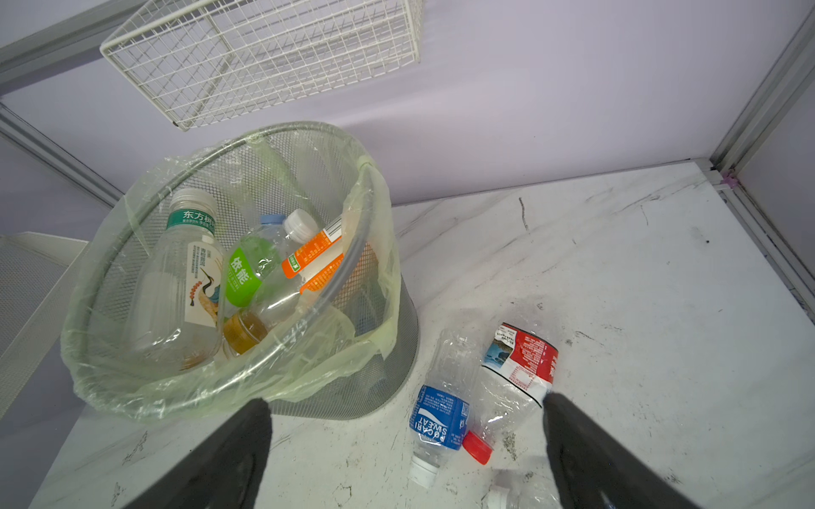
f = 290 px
1. Along the approach axis, how far is the blue-label bottle at pixel 438,419 ahead of the jaws? (Unit: cm) Use a full sentence.
Along where the gripper points, the separation between its tips and the blue-label bottle at pixel 438,419 is 14.4 cm.
2. Along the approach axis, how far is the red-label bottle at pixel 521,361 ahead of the jaws? (Unit: cm) Use a full sentence.
Along where the gripper points, the separation between its tips and the red-label bottle at pixel 521,361 is 19.5 cm.
3. Along the approach axis, how far is the bin at pixel 380,384 ahead of the jaws? (Unit: cm) Use a full sentence.
Along where the gripper points, the separation between its tips and the bin at pixel 380,384 is 17.3 cm.
4. Determine the vertical component, in the gripper camera image, of the blue-label bottle at pixel 438,419's offset from the gripper's pointing line. (Unit: cm) Use a full sentence.
To line the gripper up with the blue-label bottle at pixel 438,419 in its own frame, it must move 21.5 cm down.
